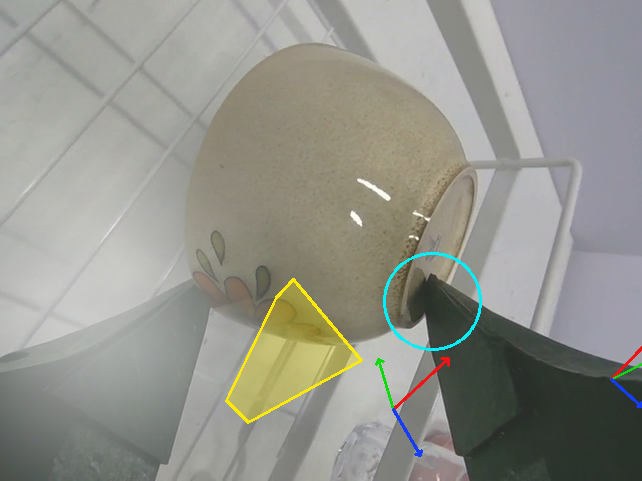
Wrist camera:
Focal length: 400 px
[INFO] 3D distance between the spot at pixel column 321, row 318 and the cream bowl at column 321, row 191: 36 millimetres
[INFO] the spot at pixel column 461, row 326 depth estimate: 106 millimetres
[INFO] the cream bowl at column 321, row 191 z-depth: 104 millimetres
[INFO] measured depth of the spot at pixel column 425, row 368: 183 millimetres
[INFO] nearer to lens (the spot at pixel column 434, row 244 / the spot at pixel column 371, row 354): the spot at pixel column 434, row 244
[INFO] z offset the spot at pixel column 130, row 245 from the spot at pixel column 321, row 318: 69 millimetres
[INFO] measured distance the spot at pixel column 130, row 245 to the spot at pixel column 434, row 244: 137 millimetres
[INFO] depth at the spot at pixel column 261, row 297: 113 millimetres
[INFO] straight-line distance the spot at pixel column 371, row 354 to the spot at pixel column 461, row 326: 224 millimetres
